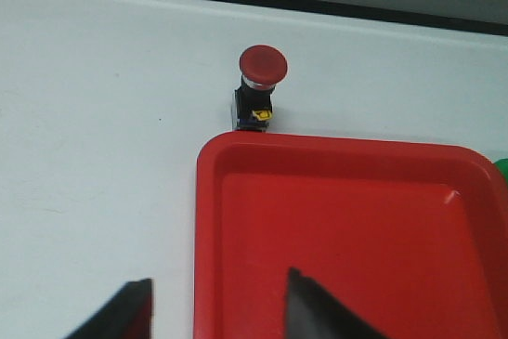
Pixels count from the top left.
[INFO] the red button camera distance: 35.9 cm
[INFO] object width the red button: 3.7 cm
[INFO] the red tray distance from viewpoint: 39.2 cm
